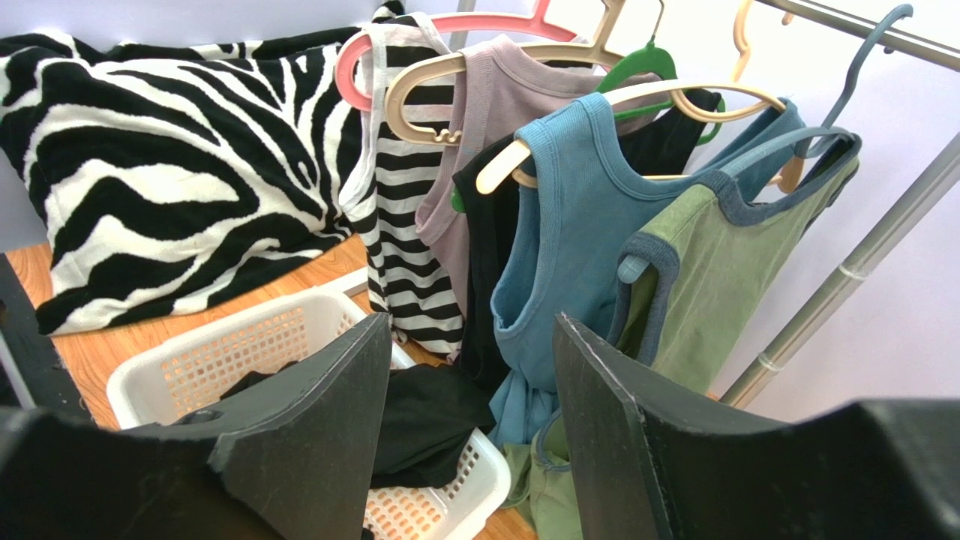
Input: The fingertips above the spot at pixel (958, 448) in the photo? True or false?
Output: True.
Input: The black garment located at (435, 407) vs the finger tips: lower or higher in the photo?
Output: The black garment located at (435, 407) is lower in the photo.
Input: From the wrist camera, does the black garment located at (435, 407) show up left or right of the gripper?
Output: Left, judging by the image.
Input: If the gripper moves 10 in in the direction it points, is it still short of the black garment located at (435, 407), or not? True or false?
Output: False.
